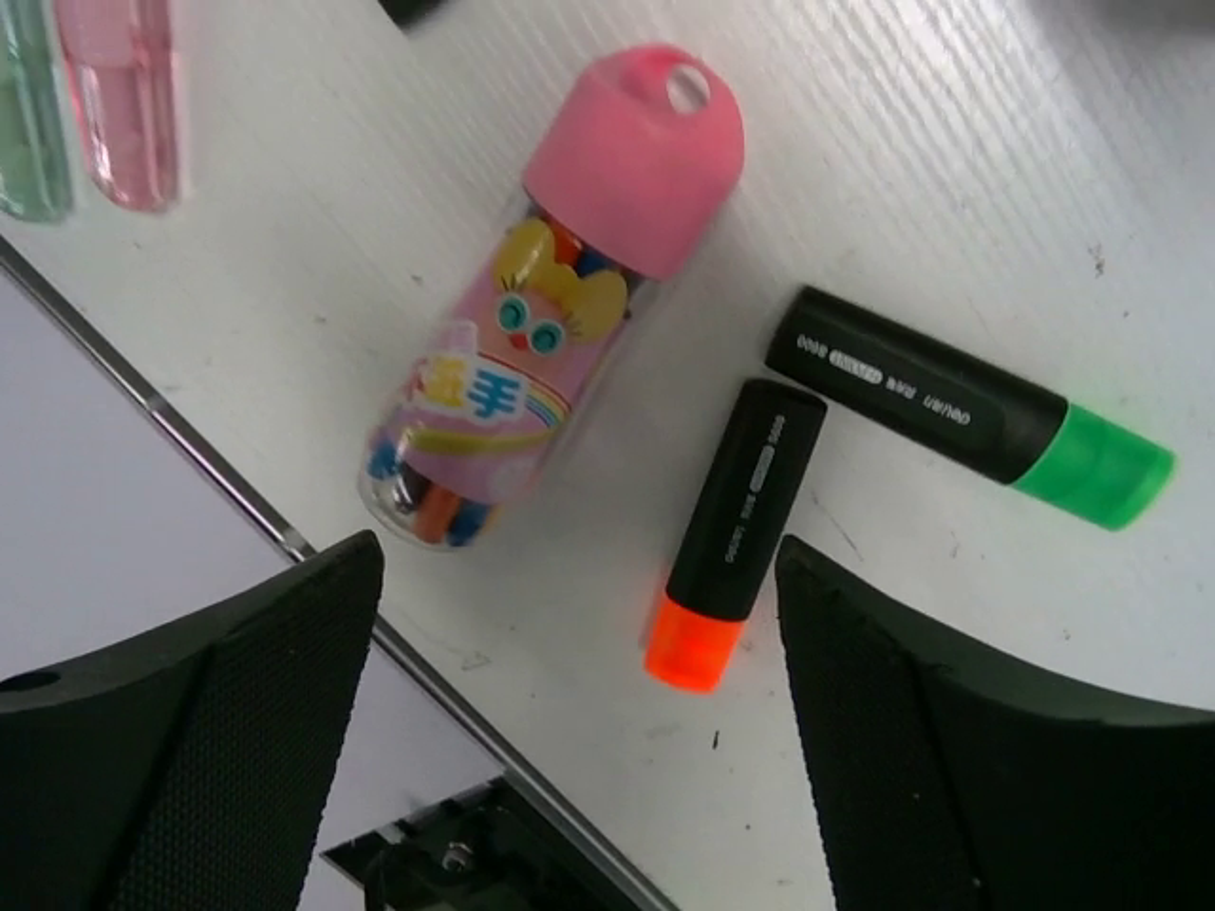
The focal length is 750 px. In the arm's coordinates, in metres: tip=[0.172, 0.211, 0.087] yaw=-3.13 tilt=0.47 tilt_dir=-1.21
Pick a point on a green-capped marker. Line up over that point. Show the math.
Green-capped marker: at (967, 407)
Going straight down, the gripper lands at: (634, 409)
Gap right in the image ≈ 0.086 m
Gap up in the image ≈ 0.013 m
Image right, in the arm's axes = (cos(yaw), sin(yaw)) = (cos(-3.13), sin(-3.13)) = (-1.000, -0.012)
Image up, in the arm's axes = (-sin(yaw), cos(yaw)) = (0.012, -1.000)
Move = gap right · image right + gap up · image up = 0.086 · (-1.000, -0.012) + 0.013 · (0.012, -1.000) = (-0.086, -0.014) m
Goal = tip + move = (0.172, 0.211) + (-0.086, -0.014) = (0.086, 0.197) m
Length of the move = √((-0.086)² + (-0.014)²) = 0.087 m
Lined up already (within 0.02 m)? 0.087 ≥ 0.02, so no
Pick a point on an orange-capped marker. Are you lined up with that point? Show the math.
Orange-capped marker: at (739, 532)
Going straight down, the gripper lands at: (634, 409)
Gap right in the image ≈ 0.033 m
Gap up in the image ≈ -0.030 m
Image right, in the arm's axes = (cos(yaw), sin(yaw)) = (cos(-3.13), sin(-3.13)) = (-1.000, -0.012)
Image up, in the arm's axes = (-sin(yaw), cos(yaw)) = (0.012, -1.000)
Move = gap right · image right + gap up · image up = 0.033 · (-1.000, -0.012) + (-0.030) · (0.012, -1.000) = (-0.033, 0.030) m
Goal = tip + move = (0.172, 0.211) + (-0.033, 0.030) = (0.139, 0.241) m
Length of the move = √((-0.033)² + 0.030²) = 0.045 m
Lined up (within 0.02 m)? 0.045 ≥ 0.02, so no
